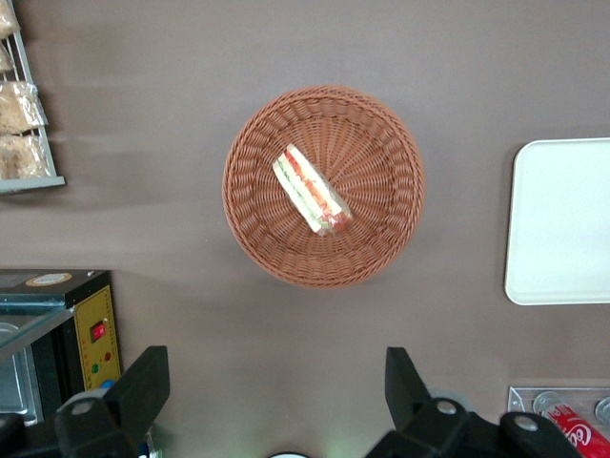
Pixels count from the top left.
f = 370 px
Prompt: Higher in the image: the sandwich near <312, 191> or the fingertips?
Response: the sandwich near <312, 191>

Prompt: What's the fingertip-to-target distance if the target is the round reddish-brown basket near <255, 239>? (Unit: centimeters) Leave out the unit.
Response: 41.8

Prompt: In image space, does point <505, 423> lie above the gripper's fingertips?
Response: no

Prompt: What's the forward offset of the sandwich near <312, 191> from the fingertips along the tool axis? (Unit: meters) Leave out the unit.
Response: 0.337

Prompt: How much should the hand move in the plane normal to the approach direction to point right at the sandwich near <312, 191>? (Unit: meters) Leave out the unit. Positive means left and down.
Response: (-0.020, -0.054)

